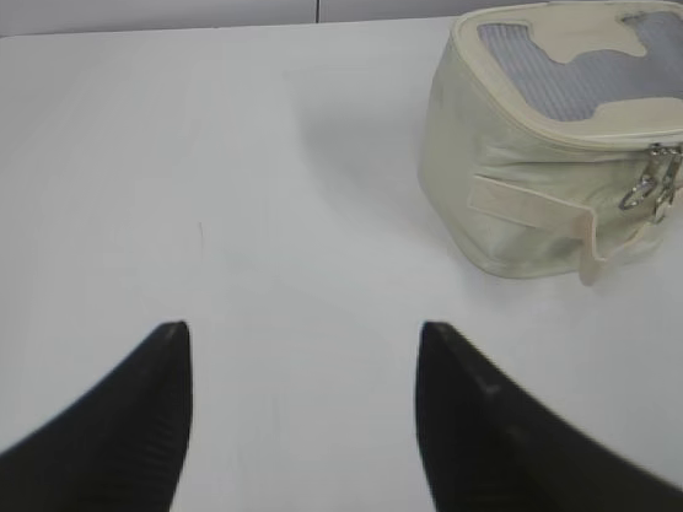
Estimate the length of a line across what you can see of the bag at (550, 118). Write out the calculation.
Real size ≈ 19.4 cm
Edges: (550, 3), (550, 274)
Size in pixels = 274 − 3 = 271 px
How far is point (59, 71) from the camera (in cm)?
65.3
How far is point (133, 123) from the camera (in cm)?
58.7
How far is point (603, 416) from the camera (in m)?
0.370
